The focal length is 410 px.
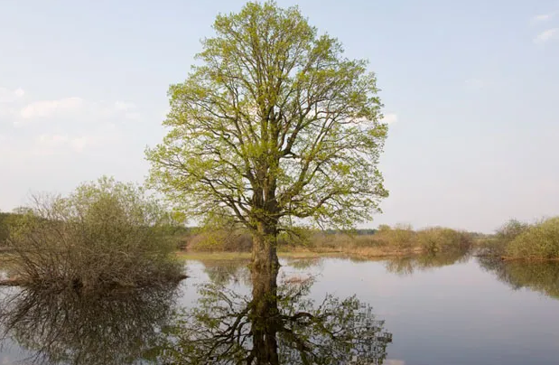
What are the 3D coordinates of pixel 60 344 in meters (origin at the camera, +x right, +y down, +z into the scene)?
(-5.93, 4.37, 10.98)

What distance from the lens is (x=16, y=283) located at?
21380 mm

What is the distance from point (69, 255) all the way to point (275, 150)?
11.4m

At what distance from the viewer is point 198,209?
21855 millimetres

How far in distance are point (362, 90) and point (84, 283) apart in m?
17.7

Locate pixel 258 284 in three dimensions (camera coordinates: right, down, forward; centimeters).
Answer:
(-110, 538, 2160)

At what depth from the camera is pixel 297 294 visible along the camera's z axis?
63.7 ft

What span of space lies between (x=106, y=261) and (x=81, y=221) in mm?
2503

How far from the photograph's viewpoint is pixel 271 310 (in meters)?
15.2

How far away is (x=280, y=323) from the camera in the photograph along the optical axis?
42.3 feet

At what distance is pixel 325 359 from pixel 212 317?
19.1ft

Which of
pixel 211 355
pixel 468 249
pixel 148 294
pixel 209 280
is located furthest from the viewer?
pixel 468 249

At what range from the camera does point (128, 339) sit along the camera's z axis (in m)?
11.6

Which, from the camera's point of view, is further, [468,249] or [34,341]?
[468,249]

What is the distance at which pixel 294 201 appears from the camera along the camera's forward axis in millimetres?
21042

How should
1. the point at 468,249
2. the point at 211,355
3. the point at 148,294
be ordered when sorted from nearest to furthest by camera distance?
the point at 211,355 < the point at 148,294 < the point at 468,249

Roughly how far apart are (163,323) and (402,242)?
53.8m

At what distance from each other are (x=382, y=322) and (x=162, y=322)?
7.48m

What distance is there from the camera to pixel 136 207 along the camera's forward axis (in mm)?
23379

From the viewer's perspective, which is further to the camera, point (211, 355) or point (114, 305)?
point (114, 305)

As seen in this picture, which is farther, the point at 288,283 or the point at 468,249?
the point at 468,249

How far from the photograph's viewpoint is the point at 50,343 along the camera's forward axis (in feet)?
36.3

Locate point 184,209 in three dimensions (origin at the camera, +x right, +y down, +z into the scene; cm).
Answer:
(-509, 142, 2175)
